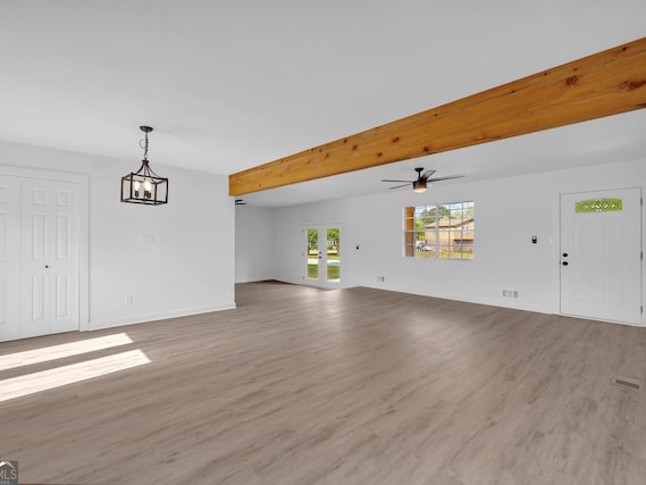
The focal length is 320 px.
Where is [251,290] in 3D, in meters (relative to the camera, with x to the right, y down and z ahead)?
(-1.95, 1.29, 8.49)

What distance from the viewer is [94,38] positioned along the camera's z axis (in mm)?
1876

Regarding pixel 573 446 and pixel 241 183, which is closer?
pixel 573 446

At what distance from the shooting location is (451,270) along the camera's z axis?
23.1ft

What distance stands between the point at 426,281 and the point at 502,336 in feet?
10.1

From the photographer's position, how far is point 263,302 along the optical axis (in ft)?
21.9

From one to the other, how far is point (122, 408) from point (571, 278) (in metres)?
6.62

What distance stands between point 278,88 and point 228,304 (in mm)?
4394

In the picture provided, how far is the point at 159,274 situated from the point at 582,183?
7164mm

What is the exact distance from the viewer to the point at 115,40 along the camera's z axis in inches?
74.9

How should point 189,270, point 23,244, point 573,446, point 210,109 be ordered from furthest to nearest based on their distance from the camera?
point 189,270 > point 23,244 > point 210,109 > point 573,446

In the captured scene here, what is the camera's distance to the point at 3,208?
3.86 m

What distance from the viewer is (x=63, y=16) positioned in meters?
1.69

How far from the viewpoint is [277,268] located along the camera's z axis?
1081 centimetres

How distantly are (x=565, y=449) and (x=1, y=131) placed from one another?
5.98m

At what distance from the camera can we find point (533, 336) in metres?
4.38

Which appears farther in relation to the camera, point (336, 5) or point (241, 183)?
point (241, 183)

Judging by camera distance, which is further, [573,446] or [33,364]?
[33,364]

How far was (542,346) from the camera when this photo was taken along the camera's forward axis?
397 centimetres

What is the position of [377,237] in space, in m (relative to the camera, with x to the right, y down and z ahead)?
(1.39, -0.12, 8.31)

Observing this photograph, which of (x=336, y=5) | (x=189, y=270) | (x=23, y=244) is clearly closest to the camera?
(x=336, y=5)

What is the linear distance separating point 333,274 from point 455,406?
7.03 metres

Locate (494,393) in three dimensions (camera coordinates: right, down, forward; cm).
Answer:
(145, 128, 276)
